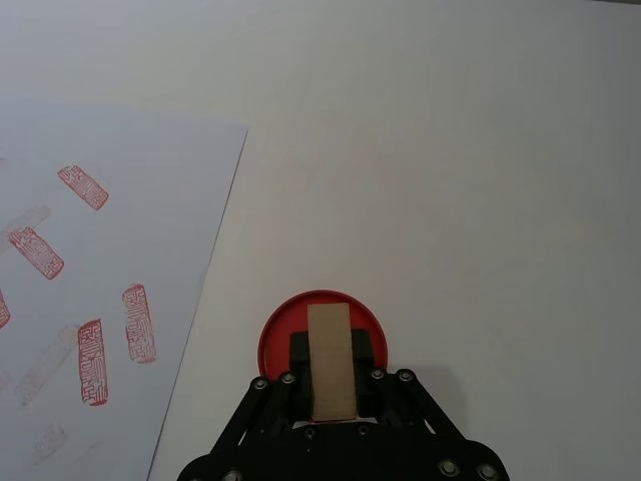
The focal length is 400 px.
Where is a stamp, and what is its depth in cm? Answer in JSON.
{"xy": [329, 363], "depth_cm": 15.8}
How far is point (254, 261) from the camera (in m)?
0.22
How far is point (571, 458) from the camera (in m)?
0.19
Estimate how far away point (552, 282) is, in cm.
22.3
